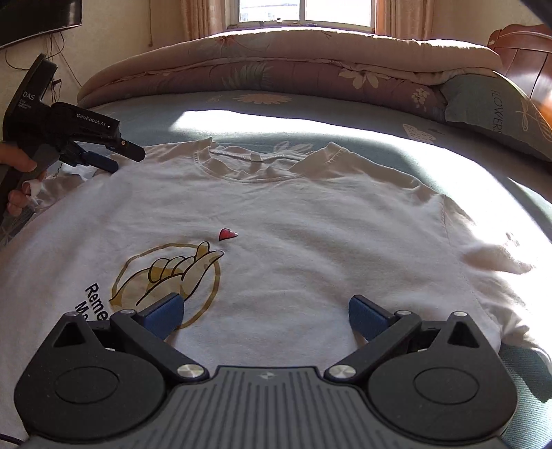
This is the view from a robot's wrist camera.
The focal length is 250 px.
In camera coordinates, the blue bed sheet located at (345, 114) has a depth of 49.0 centimeters.
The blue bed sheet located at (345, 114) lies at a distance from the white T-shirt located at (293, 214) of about 39.5 centimeters.
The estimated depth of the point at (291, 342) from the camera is 13.0 centimeters.
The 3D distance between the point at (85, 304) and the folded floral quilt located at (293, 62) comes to 79.8 centimeters.
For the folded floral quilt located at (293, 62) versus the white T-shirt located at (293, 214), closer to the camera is the white T-shirt.
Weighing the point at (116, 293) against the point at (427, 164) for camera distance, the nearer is the point at (116, 293).
